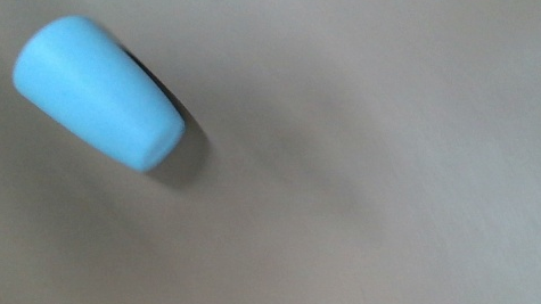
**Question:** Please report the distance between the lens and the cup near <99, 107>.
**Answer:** 299 mm

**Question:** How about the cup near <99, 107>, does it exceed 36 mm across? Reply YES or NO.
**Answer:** YES

